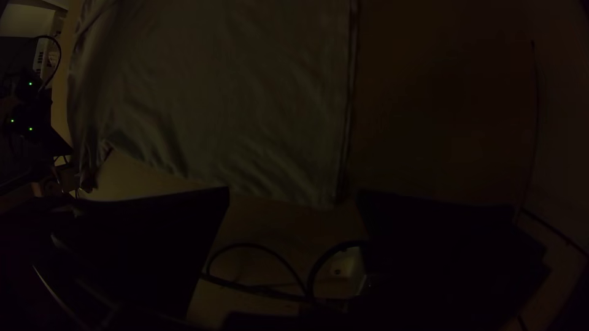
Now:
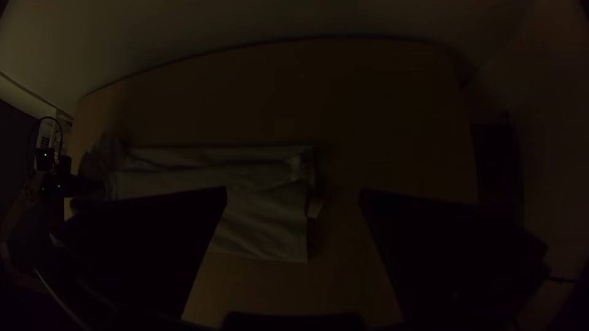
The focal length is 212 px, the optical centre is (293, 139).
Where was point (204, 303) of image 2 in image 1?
[186, 111]
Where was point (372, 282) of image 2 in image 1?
[445, 67]
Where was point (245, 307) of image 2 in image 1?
[251, 100]
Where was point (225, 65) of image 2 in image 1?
out of view
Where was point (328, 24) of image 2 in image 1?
out of view
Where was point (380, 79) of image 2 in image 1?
out of view
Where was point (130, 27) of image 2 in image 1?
out of view
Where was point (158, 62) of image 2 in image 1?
out of view
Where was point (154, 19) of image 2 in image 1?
out of view
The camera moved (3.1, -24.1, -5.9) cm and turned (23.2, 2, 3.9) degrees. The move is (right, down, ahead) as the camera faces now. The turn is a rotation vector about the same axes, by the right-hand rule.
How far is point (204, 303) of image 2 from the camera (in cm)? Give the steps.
Match in image 1: (186, 111)
Lens distortion: too large to triangulate
Depth by eye ≈ 27.9 cm
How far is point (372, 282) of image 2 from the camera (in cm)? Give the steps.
Match in image 1: (445, 67)
Lens distortion: too large to triangulate
Depth by eye ≈ 26.1 cm
